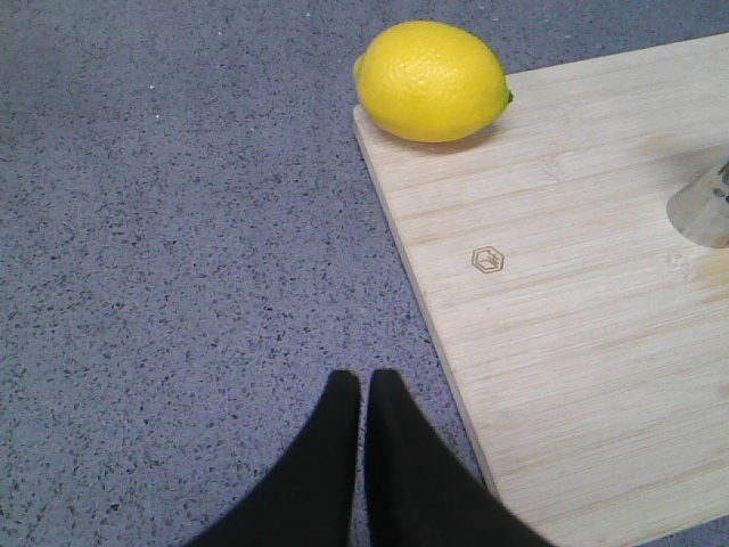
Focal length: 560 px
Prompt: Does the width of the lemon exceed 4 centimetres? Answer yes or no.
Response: Yes.

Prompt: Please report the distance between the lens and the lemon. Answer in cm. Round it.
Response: 30 centimetres.

